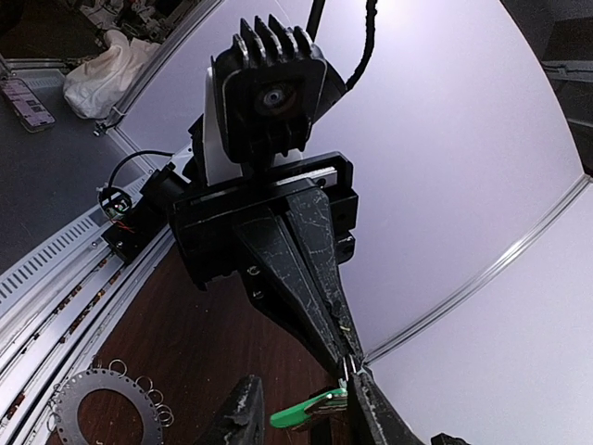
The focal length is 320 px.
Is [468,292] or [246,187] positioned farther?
[468,292]

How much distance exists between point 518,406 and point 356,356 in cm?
68.8

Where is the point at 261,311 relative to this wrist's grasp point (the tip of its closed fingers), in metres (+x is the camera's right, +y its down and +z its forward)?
(-0.022, -0.006, 0.070)

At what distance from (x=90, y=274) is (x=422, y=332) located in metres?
0.881

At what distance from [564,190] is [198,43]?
42.61 inches

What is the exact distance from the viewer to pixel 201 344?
480mm

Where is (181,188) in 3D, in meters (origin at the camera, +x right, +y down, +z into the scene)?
(-0.192, -0.050, 0.479)

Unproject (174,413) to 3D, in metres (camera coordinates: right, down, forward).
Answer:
(-0.170, 0.261, 0.345)

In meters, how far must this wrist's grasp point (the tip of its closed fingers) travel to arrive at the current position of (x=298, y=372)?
0.598

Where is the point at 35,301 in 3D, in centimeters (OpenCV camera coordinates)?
(-32.9, 10.1, 28.4)

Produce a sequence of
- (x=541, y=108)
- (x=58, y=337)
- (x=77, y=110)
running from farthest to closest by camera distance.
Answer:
(x=541, y=108) → (x=77, y=110) → (x=58, y=337)

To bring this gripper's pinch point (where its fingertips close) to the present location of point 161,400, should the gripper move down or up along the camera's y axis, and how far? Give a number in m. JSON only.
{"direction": "down", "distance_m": 0.187}

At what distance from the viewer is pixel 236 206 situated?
0.140 meters

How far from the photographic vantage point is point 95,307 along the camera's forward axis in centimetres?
36.2

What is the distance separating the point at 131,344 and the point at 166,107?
52.8 centimetres

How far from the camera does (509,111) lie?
642 mm

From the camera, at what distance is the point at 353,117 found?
66.5 cm

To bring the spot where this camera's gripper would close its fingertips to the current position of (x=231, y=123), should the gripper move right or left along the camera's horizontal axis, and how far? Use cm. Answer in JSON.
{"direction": "left", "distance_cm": 2.5}

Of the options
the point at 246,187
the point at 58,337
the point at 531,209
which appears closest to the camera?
the point at 246,187

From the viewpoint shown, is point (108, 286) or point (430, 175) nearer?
point (108, 286)

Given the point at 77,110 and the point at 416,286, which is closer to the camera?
the point at 77,110

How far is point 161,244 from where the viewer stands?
567 millimetres

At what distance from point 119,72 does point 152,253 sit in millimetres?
412

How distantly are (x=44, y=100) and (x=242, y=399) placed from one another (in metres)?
0.744

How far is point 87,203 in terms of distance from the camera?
0.460 metres

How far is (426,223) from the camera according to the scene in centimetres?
76.7

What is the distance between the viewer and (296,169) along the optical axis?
6.41 inches
